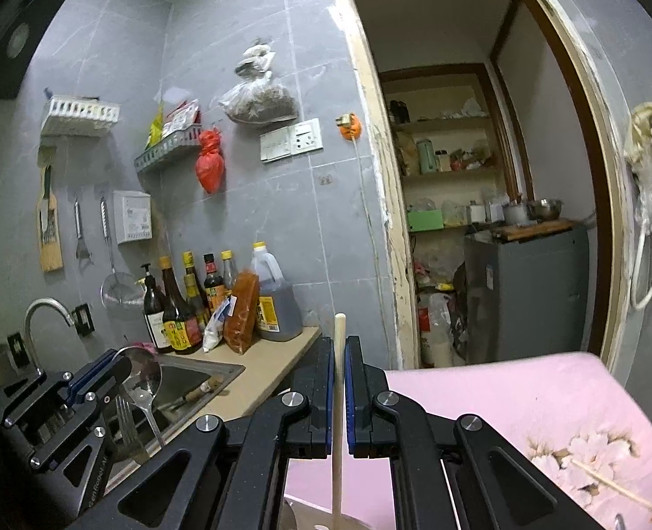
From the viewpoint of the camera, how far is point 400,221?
0.650 meters

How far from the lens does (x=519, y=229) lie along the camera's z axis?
3.053ft

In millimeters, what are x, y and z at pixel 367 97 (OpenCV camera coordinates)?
(103, -429, 601)

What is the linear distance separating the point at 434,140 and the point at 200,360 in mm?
1970

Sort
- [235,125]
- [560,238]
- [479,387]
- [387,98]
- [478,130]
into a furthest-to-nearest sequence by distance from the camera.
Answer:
[387,98], [478,130], [560,238], [235,125], [479,387]

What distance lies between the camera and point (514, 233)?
0.895m

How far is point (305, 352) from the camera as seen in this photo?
0.635 m

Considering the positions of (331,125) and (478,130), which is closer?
(331,125)

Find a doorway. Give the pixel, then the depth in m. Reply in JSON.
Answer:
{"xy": [482, 195], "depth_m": 1.716}

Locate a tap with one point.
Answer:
[26,328]

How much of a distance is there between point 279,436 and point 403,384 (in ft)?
1.165

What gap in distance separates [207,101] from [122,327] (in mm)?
767

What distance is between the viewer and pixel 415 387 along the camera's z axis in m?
0.356

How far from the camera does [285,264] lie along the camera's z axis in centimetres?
74.0

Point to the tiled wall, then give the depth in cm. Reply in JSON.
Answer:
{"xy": [286, 197], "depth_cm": 70.4}

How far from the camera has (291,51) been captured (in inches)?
24.35

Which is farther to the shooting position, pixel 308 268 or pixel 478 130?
pixel 478 130

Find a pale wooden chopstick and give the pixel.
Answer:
(338, 420)

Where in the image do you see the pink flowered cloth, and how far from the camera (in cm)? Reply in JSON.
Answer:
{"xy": [509, 411], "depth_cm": 26.9}

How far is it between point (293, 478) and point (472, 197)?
2.002 m

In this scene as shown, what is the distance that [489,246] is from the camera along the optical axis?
96.3 cm

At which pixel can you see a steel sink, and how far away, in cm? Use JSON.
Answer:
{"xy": [193, 375], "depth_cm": 55.2}

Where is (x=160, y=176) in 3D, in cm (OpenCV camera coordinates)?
(-61.4, -33.3, 84.2)
